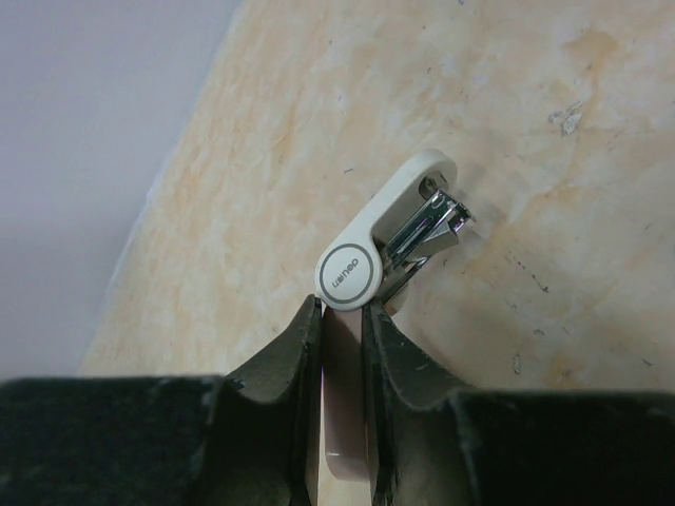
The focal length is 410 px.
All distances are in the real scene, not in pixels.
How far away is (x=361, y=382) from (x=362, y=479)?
30 millimetres

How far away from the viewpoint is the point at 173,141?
1.722ft

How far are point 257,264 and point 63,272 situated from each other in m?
0.44

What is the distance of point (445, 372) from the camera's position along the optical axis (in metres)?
0.08

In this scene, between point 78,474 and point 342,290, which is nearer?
point 78,474

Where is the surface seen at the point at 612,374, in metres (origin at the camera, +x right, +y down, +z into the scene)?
(0.078, 0.035, 0.118)

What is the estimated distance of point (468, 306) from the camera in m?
0.16

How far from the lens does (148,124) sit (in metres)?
0.50

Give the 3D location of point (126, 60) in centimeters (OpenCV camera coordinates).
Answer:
(-24.1, -21.5, 45.4)

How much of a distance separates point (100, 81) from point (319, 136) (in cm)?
33.9

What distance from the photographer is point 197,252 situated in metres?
0.38

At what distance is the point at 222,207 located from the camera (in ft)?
1.19

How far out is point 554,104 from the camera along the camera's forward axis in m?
0.15

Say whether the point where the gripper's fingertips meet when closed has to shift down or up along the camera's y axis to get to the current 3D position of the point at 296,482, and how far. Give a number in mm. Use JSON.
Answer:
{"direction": "down", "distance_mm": 20}

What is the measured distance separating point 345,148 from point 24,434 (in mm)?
224

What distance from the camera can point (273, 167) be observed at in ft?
1.00

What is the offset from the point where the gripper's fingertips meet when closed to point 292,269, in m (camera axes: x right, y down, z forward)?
(-0.032, -0.010, 0.106)

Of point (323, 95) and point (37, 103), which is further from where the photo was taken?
point (37, 103)

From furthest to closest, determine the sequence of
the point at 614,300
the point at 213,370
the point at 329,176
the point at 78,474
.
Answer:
the point at 213,370
the point at 329,176
the point at 614,300
the point at 78,474

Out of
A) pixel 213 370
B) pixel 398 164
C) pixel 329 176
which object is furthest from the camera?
pixel 213 370

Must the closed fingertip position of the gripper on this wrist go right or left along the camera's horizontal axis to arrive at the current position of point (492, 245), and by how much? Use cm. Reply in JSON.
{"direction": "right", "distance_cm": 5.6}

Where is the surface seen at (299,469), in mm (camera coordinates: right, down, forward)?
(-7, 35, 66)

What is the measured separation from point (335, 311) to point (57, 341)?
0.68 metres

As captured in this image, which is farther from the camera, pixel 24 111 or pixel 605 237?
pixel 24 111

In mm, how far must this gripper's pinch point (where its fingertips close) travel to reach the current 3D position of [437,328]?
42

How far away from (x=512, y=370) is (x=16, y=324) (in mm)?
700

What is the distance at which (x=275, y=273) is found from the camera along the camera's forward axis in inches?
10.61
